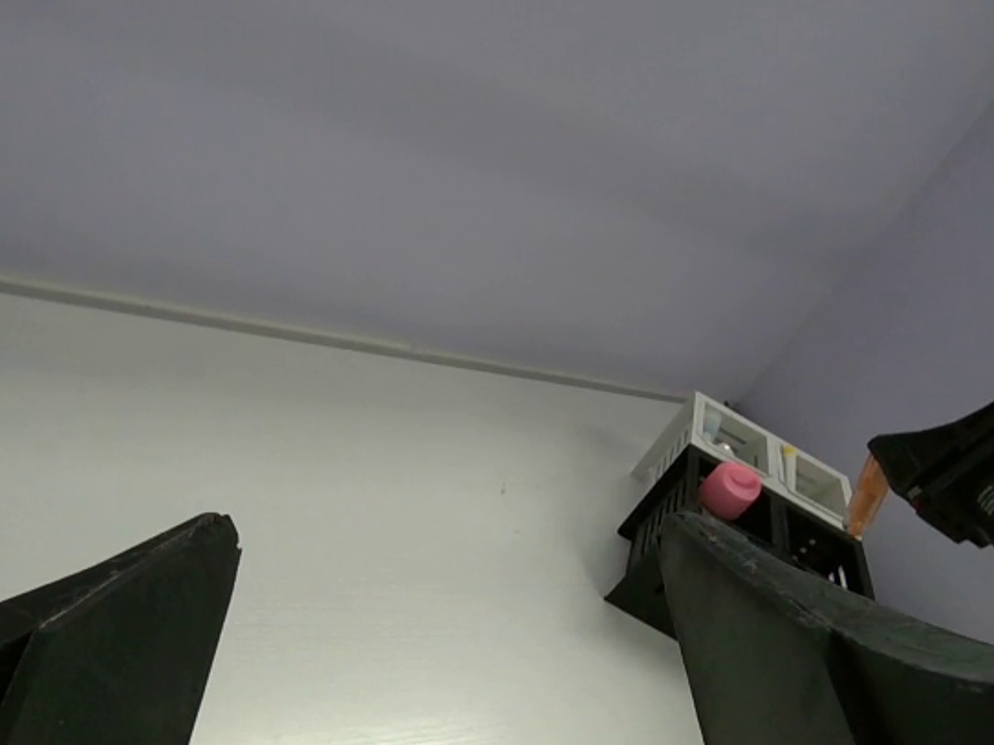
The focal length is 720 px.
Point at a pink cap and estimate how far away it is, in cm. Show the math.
Position in the image: (731, 487)
Endpoints: (712, 471), (747, 506)
Size in pixels = sqrt((747 - 712)^2 + (506 - 471)^2) = 49 px
True size ≈ 4.0 cm
Distance = focal length * true size / size in pixels = 720 * 4.0 / 49 = 58.8 cm
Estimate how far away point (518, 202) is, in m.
0.751
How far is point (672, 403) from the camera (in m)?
1.001
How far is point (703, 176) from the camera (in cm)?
79.5
